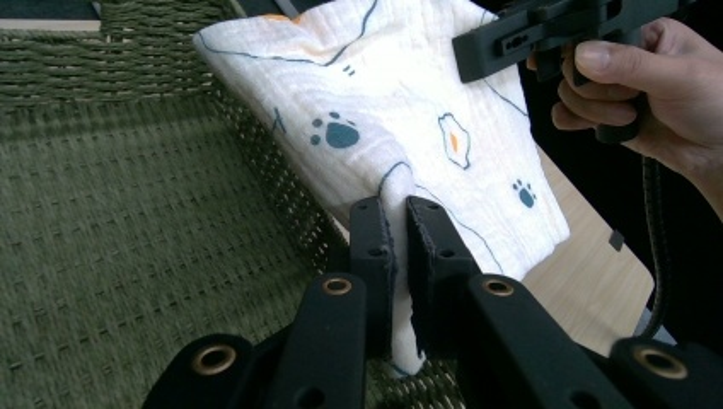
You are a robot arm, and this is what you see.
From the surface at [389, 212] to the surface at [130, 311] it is 221 mm.
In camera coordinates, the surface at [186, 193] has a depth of 304 mm.
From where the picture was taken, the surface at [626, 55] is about 183 mm away.
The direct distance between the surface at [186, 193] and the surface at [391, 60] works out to 214 mm.
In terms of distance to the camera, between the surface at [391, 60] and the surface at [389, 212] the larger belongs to the surface at [391, 60].
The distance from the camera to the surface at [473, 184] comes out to 180 mm.
